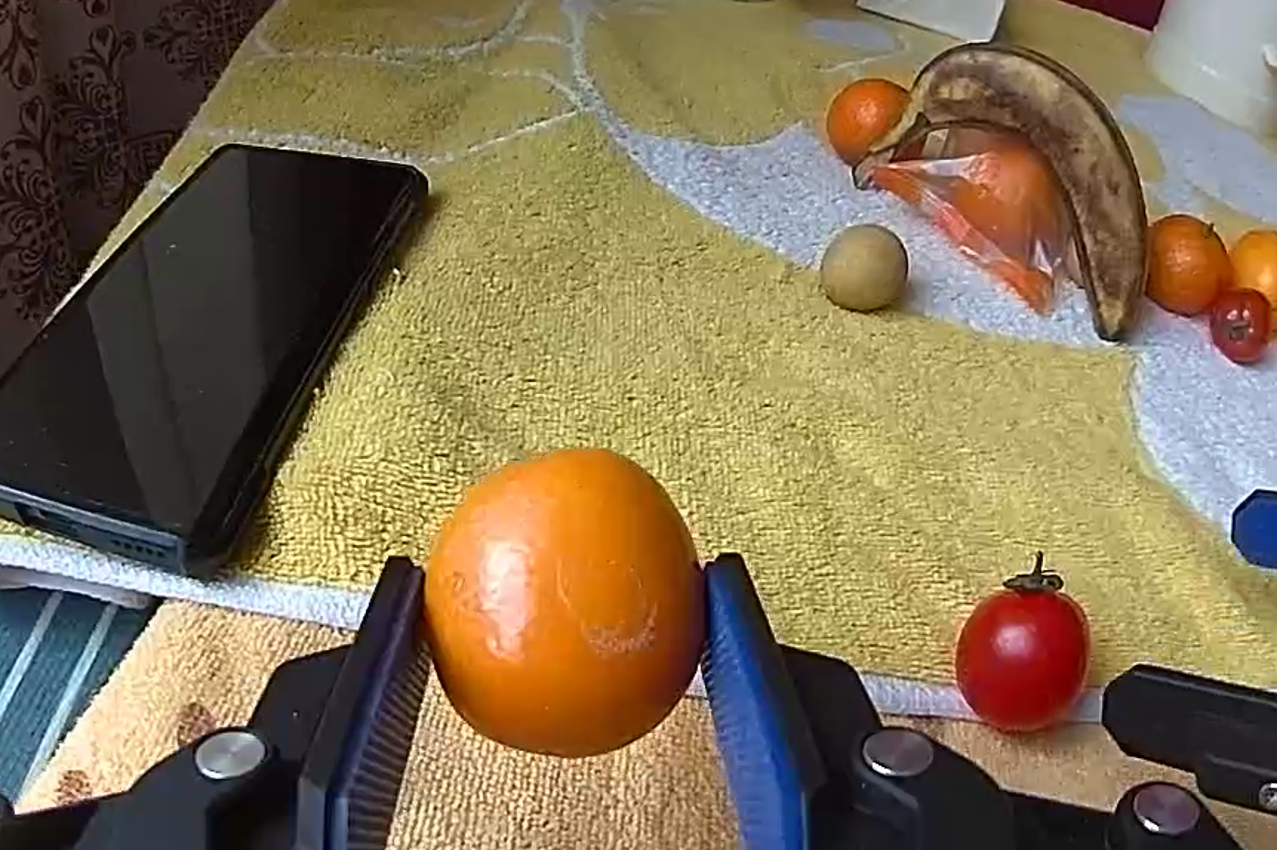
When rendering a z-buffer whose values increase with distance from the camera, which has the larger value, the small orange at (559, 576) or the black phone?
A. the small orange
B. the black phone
B

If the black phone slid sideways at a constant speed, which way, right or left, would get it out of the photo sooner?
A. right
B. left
B

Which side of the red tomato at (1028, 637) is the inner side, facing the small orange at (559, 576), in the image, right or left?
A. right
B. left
B

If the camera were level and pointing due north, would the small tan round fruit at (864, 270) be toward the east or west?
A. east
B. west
A

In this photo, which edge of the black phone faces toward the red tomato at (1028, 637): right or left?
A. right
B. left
A

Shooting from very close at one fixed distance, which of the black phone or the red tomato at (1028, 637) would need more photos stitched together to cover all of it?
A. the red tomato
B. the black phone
B

